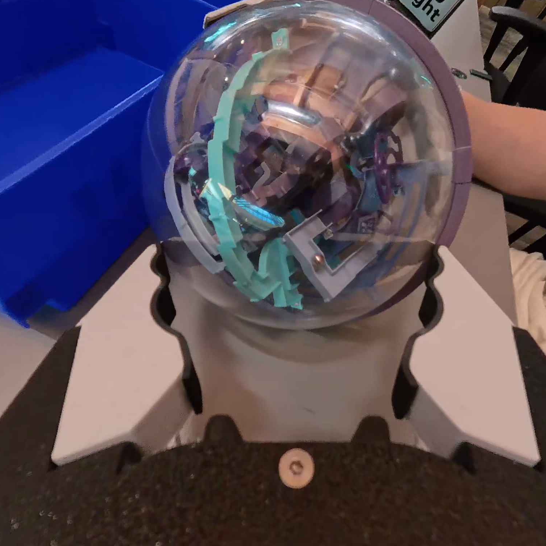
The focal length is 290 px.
[request] Estimate the camera's range to the point at 530,82. Use cm. A rough figure will do. Reply in plain English.
[reply] 90 cm from the camera.
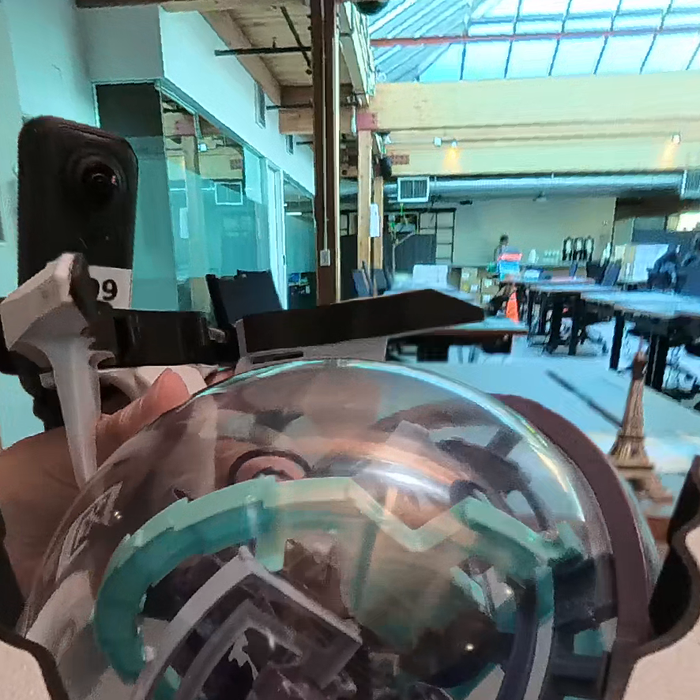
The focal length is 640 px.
[request] Estimate the camera's range to the point at 243,611. Use cm. A rough figure will do. Reply in plain English.
[reply] 11 cm from the camera.
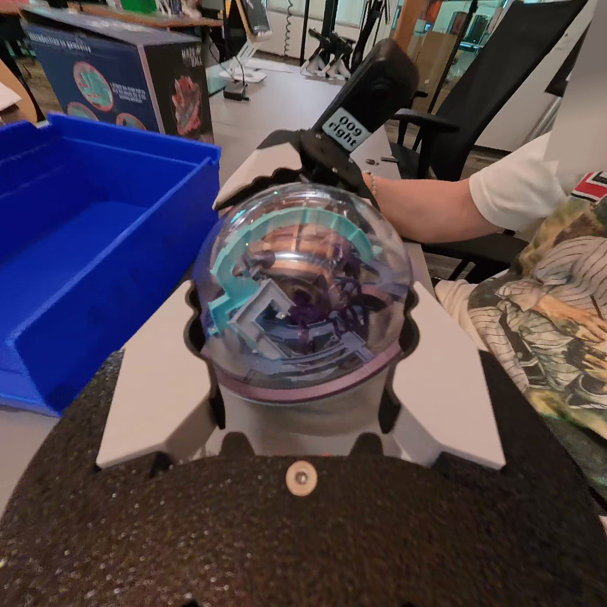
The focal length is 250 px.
[request] Estimate the camera's range to the point at 257,107. Use cm. A rough figure will do. Reply in plain English.
[reply] 81 cm from the camera.
